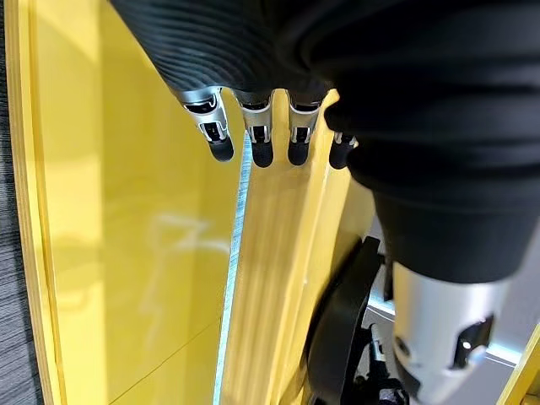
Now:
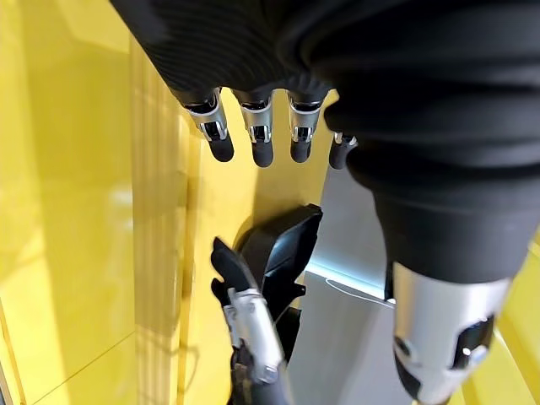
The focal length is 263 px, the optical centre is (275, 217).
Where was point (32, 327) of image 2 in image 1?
[82, 358]
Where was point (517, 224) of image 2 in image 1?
on the gripper
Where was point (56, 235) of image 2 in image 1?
[114, 263]
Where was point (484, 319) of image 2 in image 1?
on the gripper
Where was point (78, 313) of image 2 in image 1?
[125, 343]
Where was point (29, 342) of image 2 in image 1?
[78, 374]
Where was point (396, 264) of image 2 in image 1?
on the gripper
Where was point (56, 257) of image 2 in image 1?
[111, 285]
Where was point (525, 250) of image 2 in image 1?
on the gripper
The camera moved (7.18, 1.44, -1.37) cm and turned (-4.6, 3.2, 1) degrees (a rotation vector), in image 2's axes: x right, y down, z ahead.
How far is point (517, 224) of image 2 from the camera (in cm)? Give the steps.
Match in image 1: it moves with the camera, so can't triangulate
Depth by eye ≈ 4.8 cm
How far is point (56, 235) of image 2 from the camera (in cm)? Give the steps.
Match in image 1: (114, 263)
Lens distortion: small
With the camera's turn undone = (114, 263) rotated by (4.6, -3.2, -1) degrees = (96, 246)
Shift in x = 96 − 56 = 40 px
Pixels from centre = 96 − 275 = -179 px
Depth = (focal length × move right − pixels from centre × move ahead) ÷ shift = (263 × 7.18 − (-179) × (-1.37)) ÷ 40 = (1888.34 − 245.23) ÷ 40 = 1643.11 ÷ 40 = 41.1 cm
